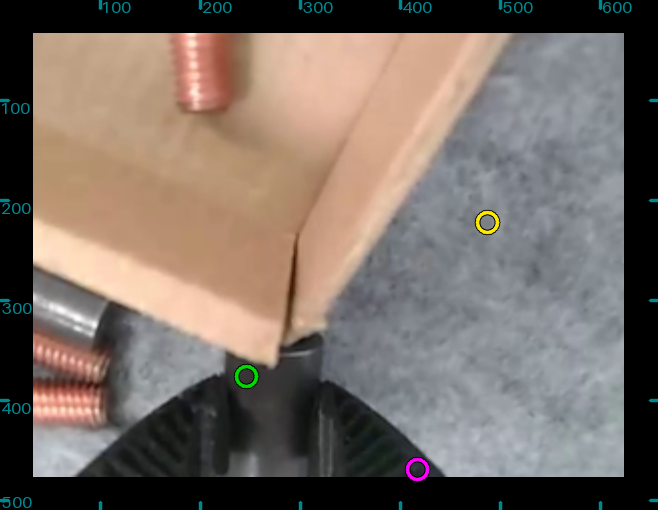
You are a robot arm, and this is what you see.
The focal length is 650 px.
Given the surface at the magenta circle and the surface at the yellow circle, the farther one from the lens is the surface at the yellow circle.
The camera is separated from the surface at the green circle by 0.115 meters.
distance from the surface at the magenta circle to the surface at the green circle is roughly 0.034 meters
